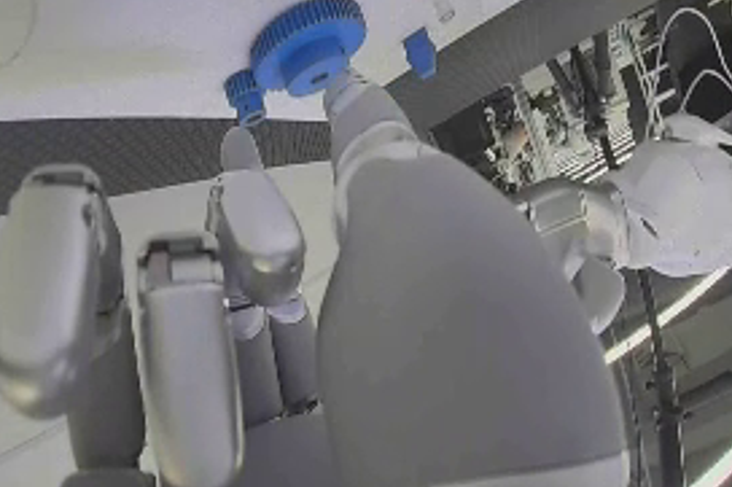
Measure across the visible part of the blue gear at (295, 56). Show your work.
Real span ≈ 5.9 cm
Opposite edges: (261, 87), (356, 3)
Span in the image = sqrt((356 - 261)^2 + (87 - 3)^2) = 127 px
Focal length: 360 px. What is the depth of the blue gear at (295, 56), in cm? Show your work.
Depth = focal length * real span / span in the image = 360 * 5.9 / 127 = 16.7 cm
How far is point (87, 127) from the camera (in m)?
0.16
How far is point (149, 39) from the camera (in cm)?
12.6
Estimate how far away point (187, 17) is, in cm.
12.7
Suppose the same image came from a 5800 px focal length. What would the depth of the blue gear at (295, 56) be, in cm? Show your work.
Depth = focal length * real span / span in the image = 5800 * 5.9 / 127 = 269.4 cm
